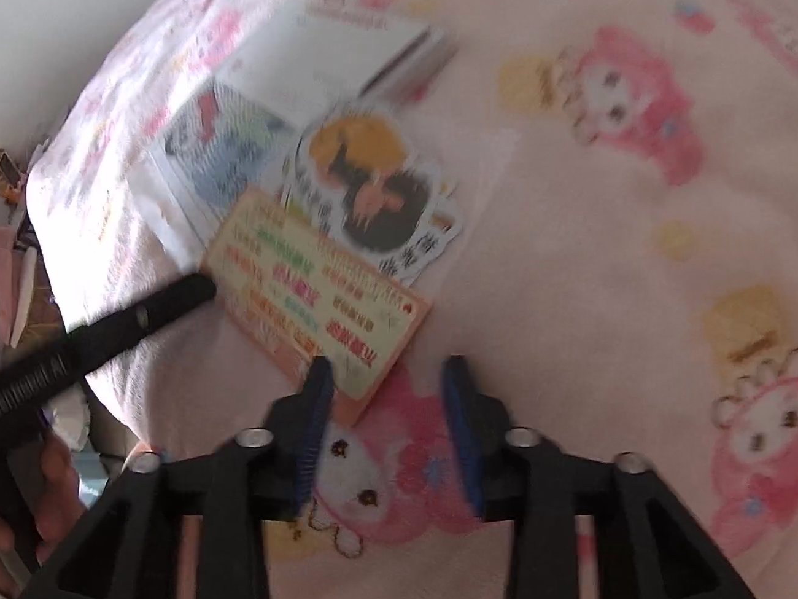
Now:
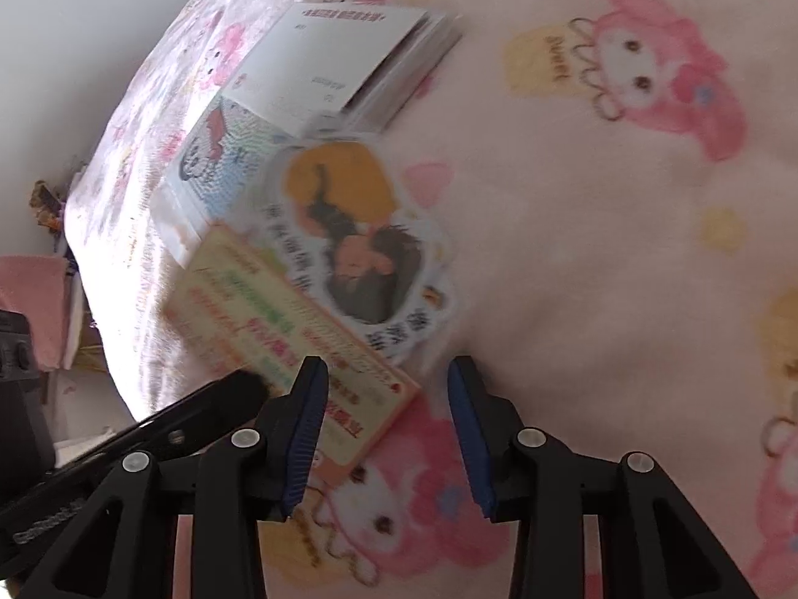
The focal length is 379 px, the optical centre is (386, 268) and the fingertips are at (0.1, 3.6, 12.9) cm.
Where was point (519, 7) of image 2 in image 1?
[514, 33]
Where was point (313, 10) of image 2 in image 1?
[313, 8]
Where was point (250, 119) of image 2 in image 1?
[245, 105]
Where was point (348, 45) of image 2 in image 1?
[347, 47]
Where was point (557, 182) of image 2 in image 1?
[536, 190]
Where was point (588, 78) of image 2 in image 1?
[570, 103]
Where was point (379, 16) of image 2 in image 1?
[380, 24]
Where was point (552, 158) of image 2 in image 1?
[534, 169]
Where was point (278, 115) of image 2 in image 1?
[278, 104]
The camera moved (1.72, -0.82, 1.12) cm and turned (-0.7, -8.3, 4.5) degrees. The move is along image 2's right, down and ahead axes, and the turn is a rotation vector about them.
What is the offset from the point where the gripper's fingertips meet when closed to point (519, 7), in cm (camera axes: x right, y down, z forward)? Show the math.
In image 1: (514, 33)
Lens distortion: too large to triangulate
Depth ≈ 13.6 cm
Right of the camera ≈ 6.1 cm
Down from the camera ≈ -12.0 cm
Offset = (right, down, depth) - fingertips = (6.1, -12.0, 13.6) - (0.1, 3.6, 12.9) = (6.0, -15.6, 0.7) cm
Between the fingers? no
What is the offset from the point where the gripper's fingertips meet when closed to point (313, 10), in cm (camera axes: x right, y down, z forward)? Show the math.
In image 1: (313, 8)
Lens distortion: too large to triangulate
Depth ≈ 21.0 cm
Right of the camera ≈ -4.9 cm
Down from the camera ≈ -17.4 cm
Offset = (right, down, depth) - fingertips = (-4.9, -17.4, 21.0) - (0.1, 3.6, 12.9) = (-5.0, -21.0, 8.1) cm
Between the fingers? no
